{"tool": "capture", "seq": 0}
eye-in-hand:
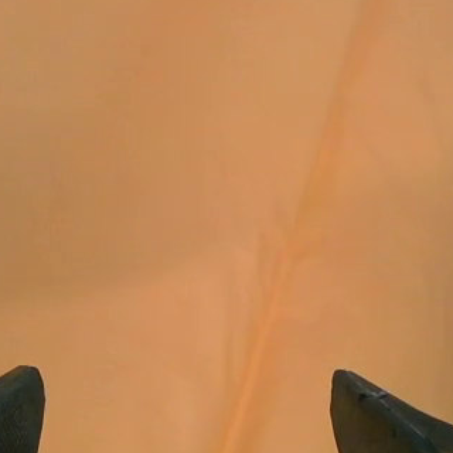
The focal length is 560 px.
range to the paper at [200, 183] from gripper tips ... 21.2 cm
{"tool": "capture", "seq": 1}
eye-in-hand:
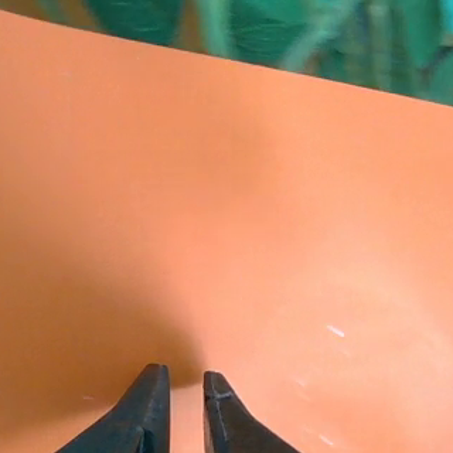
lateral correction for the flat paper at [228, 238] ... right: 1.2 cm
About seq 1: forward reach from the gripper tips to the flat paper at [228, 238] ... 3.8 cm
